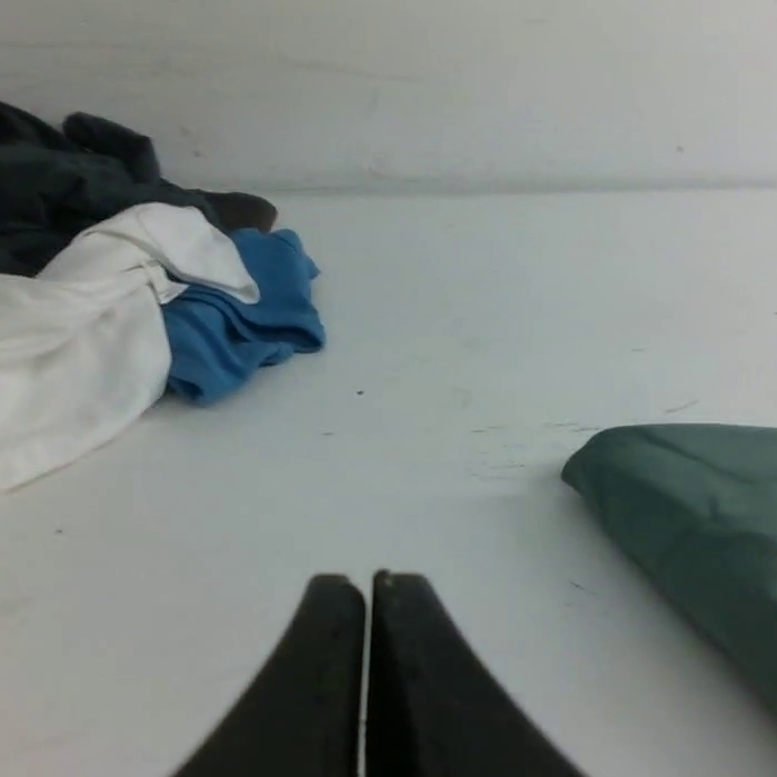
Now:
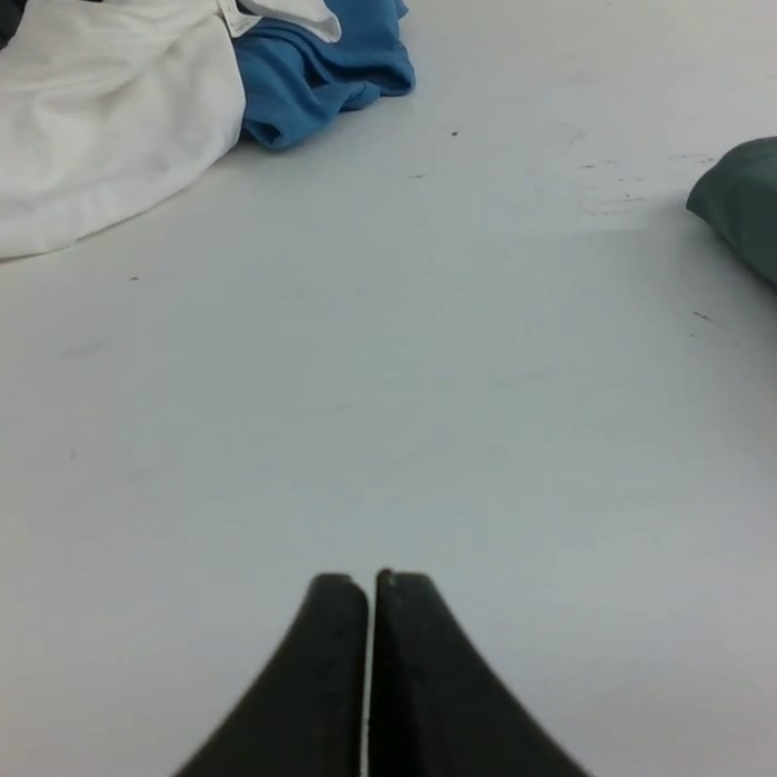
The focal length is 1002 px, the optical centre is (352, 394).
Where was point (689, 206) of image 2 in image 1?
[564, 477]
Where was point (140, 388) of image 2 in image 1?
[60, 651]
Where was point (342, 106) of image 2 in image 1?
[260, 363]
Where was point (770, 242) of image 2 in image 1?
[632, 523]
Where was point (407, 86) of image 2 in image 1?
[318, 344]
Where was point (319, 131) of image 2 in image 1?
[238, 388]
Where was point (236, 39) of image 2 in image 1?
[164, 305]
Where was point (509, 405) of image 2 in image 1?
hidden
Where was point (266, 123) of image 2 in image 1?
[189, 382]
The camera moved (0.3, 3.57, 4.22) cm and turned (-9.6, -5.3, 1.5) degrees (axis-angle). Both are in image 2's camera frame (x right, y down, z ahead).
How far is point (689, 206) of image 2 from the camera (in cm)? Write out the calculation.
Match in image 1: (564, 477)
Lens distortion: small
Corrected for the turn = (564, 477) rotated by (9.6, 5.3, -1.5) degrees = (663, 302)
Disparity in y = 302 - 206 = 96 px
Pixels from centre = 302 - 394 = -92 px
Depth = (focal length · move down - pixels from centre · move ahead) / disparity = (1002 · 3.57 - (-92) · 4.22) / 96 = (3577.14 - (-388.24)) / 96 = 3965.38 / 96 = 41.3 cm
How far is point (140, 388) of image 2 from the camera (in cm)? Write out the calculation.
Match in image 1: (60, 651)
Lens distortion: small
Corrected for the turn = (60, 651) rotated by (9.6, 5.3, -1.5) degrees = (169, 480)
Disparity in y = 480 - 388 = 92 px
Pixels from centre = 480 - 394 = 86 px
Depth = (focal length · move down - pixels from centre · move ahead) / disparity = (1002 · 3.57 - 86 · 4.22) / 92 = (3577.14 - 362.92) / 92 = 3214.22 / 92 = 34.9 cm
